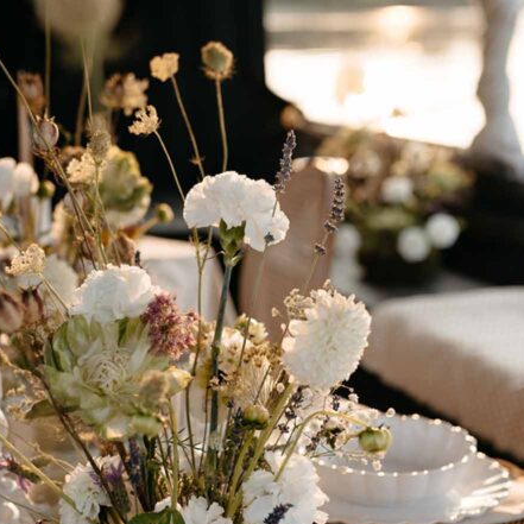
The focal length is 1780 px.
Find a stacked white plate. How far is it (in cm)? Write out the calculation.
Position in the image: (416, 480)
Endpoints: (326, 490), (503, 468)
Apparent size = √((503 − 326)² + (490 − 468)²) = 178 px
True size ≈ 14.1 cm
Distance = focal length × true size / apparent size = 1780 × 14.1 / 178 = 141.0 cm
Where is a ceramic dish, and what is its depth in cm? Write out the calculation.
Position in the image: (431, 510)
Endpoints: (329, 519), (509, 483)
Apparent size = √((509 − 329)² + (519 − 483)²) = 184 px
True size ≈ 14.4 cm
Distance = focal length × true size / apparent size = 1780 × 14.4 / 184 = 139.3 cm
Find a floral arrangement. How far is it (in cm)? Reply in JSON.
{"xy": [156, 362], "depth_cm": 109.6}
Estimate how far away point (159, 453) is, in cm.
116.1
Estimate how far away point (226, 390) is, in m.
1.135
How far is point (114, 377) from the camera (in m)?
1.098
